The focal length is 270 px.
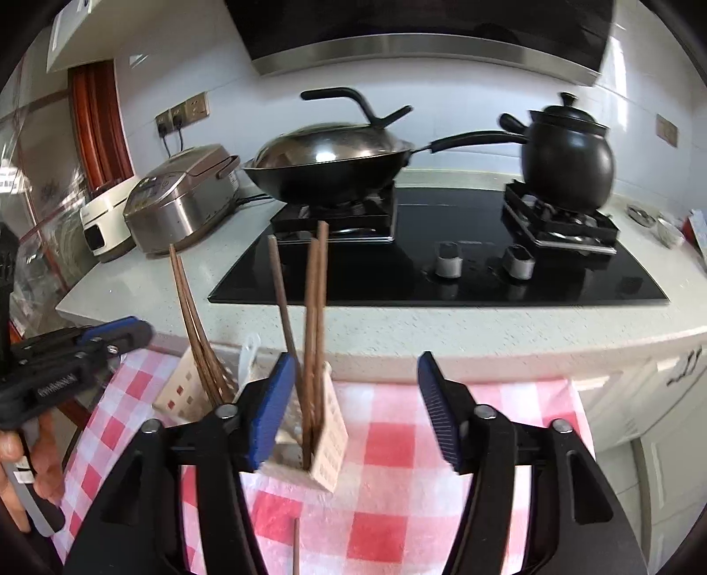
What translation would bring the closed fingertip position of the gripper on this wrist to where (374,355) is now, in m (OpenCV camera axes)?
(0.019, 0.028, 0.143)

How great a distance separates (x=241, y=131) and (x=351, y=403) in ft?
2.675

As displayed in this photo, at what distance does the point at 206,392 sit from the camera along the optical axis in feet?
0.778

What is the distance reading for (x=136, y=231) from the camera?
492 millimetres

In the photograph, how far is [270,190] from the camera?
415 millimetres

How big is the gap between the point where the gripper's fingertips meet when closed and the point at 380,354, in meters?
0.147

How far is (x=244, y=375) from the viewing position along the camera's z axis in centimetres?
21.6

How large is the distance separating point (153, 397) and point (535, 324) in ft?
1.911

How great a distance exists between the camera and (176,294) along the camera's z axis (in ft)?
1.359

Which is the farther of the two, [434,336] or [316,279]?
[434,336]

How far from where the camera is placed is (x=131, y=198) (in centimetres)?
47.0

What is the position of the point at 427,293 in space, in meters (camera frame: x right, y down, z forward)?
(0.090, 0.002, 0.331)

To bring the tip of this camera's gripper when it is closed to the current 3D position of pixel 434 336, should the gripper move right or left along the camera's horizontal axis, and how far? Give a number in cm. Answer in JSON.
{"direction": "right", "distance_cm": 8.4}

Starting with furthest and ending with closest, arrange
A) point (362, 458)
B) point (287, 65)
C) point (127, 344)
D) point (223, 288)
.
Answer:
1. point (287, 65)
2. point (223, 288)
3. point (362, 458)
4. point (127, 344)

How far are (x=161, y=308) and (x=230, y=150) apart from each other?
60.4 cm

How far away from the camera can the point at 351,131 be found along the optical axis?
1.203 feet

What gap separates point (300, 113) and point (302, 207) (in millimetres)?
409

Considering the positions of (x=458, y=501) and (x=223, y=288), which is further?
(x=223, y=288)

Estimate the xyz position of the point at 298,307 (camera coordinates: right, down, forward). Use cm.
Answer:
(-7.3, 1.9, 34.4)

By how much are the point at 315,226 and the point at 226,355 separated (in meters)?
0.280

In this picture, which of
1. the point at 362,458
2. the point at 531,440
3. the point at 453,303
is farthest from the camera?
the point at 453,303

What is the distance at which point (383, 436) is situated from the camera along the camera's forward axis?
289mm

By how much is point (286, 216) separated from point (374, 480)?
419 millimetres

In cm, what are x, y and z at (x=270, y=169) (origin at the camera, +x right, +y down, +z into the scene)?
(-12.0, -17.4, 34.4)

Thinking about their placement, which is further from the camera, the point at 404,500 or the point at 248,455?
the point at 404,500

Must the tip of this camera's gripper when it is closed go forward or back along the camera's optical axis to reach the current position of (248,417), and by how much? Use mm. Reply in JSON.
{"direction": "back", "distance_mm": 48}

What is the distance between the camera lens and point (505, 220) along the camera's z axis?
0.478m
